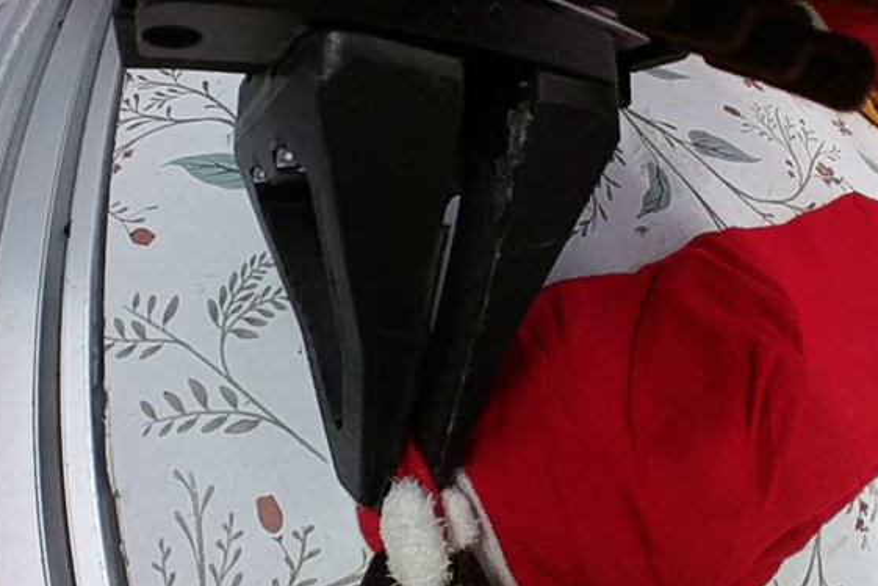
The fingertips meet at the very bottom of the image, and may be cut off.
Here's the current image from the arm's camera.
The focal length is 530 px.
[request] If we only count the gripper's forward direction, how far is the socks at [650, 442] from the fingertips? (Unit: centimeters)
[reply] 1.9
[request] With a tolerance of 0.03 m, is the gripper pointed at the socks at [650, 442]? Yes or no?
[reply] no
